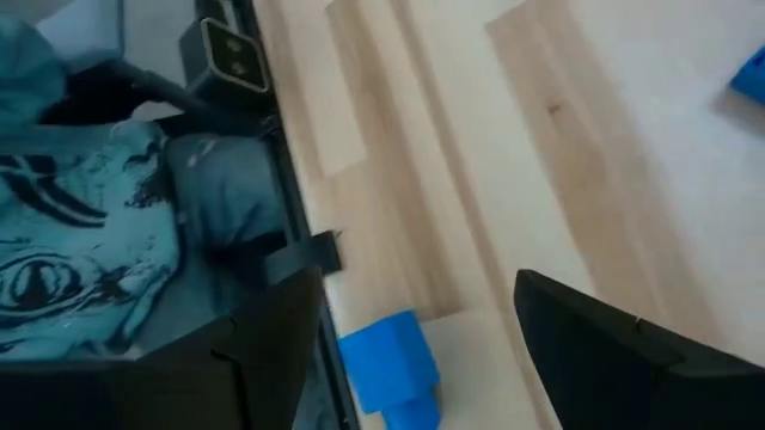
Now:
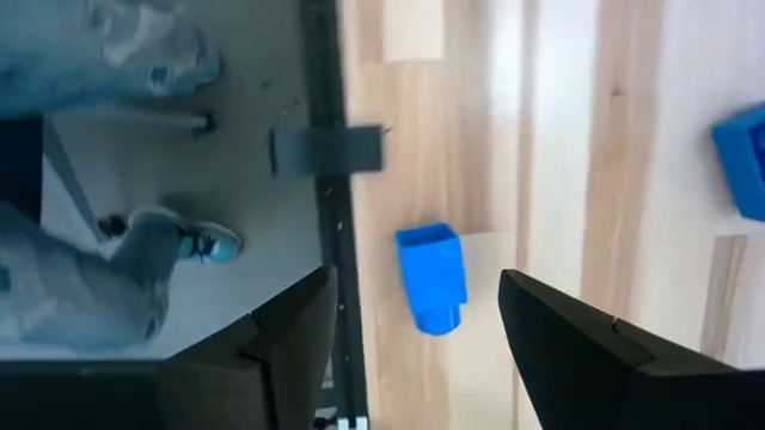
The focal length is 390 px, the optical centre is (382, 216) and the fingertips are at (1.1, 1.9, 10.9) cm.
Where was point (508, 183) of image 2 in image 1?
[466, 253]
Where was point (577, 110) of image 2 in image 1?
[513, 140]
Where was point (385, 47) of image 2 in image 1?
[323, 164]
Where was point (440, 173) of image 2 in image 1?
[394, 259]
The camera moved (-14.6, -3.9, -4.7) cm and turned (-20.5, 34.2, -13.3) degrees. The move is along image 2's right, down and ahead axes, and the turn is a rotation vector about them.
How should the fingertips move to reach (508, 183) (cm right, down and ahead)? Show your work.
In image 1: (466, 253)
Lens distortion: small
Without the rotation = (466, 253) rotated by (20.5, -34.2, 13.3) degrees = (229, 96)
Disparity in x = 229 - 508 = -279 px
Pixels from centre = 229 - 382 = -153 px
Depth = (focal length * move right - pixels from centre * move ahead) / disparity = (390 * (-14.6) - (-153) * (-4.7)) / (-279) = (-5694 - 719.1) / (-279) = -6413.1 / (-279) = 23.0 cm
Right of the camera = (x - centre x) * depth / focal length = (508 - 382) * 23.0 / 390 = 7.4 cm
Down from the camera = (y - centre y) * depth / focal length = (183 - 216) * 23.0 / 390 = -1.9 cm
From the fingertips = (right, down, depth) - fingertips = (7.4, -1.9, 23.0) - (1.1, 1.9, 10.9) = (6.3, -3.8, 12.1) cm
Between the fingers? no
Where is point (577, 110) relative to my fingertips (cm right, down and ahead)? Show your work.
In image 1: (513, 140)
Lens distortion: small
Without the rotation = (513, 140) rotated by (20.5, -34.2, 13.3) degrees = (308, -12)
Disparity in x = 308 - 577 = -269 px
Pixels from centre = 308 - 382 = -74 px
Depth = (focal length * move right - pixels from centre * move ahead) / disparity = (390 * (-14.6) - (-74) * (-4.7)) / (-269) = (-5694 - 347.8) / (-269) = -6041.8 / (-269) = 22.5 cm
Right of the camera ~ 11.4 cm
Down from the camera ~ -6.2 cm
From the fingertips = (right, down, depth) - fingertips = (11.4, -6.2, 22.5) - (1.1, 1.9, 10.9) = (10.3, -8.1, 11.6) cm
Between the fingers? no
